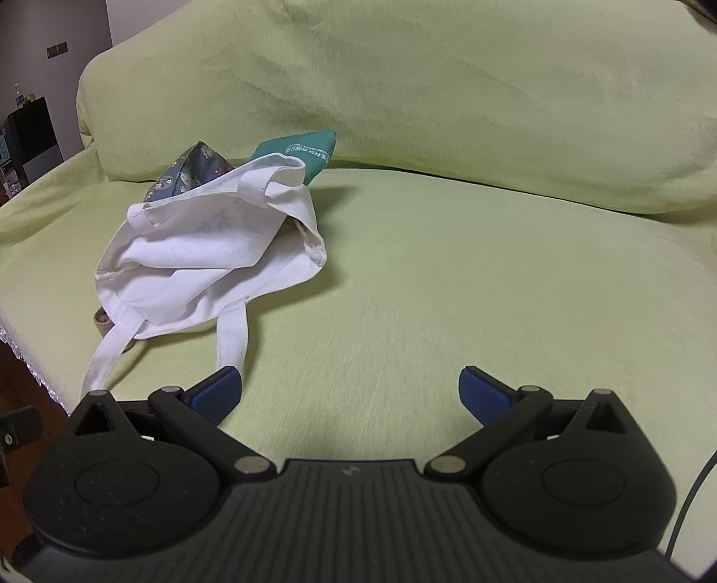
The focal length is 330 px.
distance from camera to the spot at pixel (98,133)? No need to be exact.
Somewhere near 76 cm.
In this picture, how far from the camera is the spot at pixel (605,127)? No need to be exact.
It's about 39 cm away.
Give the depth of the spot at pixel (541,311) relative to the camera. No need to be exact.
Approximately 30 cm.
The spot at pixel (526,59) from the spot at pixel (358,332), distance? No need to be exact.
They're about 47 cm apart.
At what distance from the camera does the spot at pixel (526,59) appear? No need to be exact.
That's 38 cm.
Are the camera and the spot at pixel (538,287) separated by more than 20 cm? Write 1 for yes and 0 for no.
1
